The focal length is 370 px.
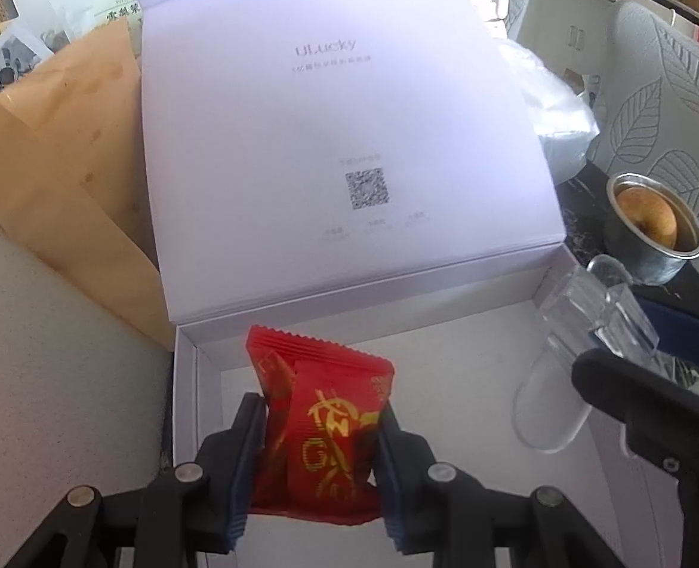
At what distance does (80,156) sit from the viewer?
147 mm

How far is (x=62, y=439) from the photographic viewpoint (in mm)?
123

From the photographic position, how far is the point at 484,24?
0.618 ft

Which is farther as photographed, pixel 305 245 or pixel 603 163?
pixel 603 163

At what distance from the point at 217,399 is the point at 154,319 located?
0.062 meters

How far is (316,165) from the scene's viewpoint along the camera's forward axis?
0.177m

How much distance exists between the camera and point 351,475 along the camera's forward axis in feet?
0.291

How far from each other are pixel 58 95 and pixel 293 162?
132 mm

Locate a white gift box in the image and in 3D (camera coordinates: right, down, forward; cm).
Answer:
(455, 362), at (6.4, 4.6, 20.9)

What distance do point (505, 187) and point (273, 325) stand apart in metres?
0.147

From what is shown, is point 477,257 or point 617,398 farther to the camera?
point 477,257

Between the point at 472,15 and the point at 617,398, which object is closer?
the point at 617,398

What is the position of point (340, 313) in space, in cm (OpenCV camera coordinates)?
(-0.5, 1.5, 19.3)

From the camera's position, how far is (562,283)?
0.093 metres

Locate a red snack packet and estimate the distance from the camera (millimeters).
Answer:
(329, 391), 101 millimeters

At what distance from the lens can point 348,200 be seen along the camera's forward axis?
17.8cm

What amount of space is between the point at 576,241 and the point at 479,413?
179mm

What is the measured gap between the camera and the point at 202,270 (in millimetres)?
172

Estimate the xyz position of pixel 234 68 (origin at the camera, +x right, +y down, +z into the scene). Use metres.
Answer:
(-0.062, -0.124, 0.175)
